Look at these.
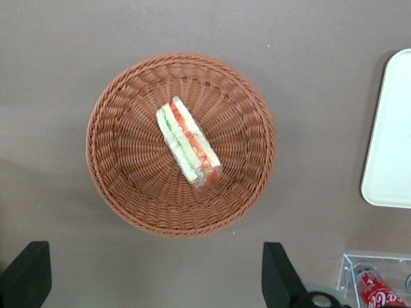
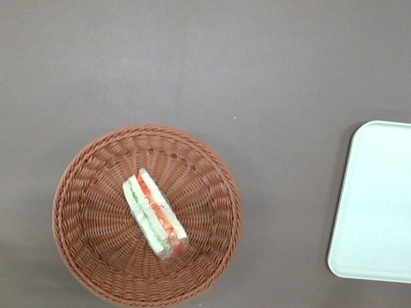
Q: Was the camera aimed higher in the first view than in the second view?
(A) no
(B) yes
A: (A)
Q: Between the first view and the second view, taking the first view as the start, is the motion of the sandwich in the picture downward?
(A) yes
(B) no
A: (A)
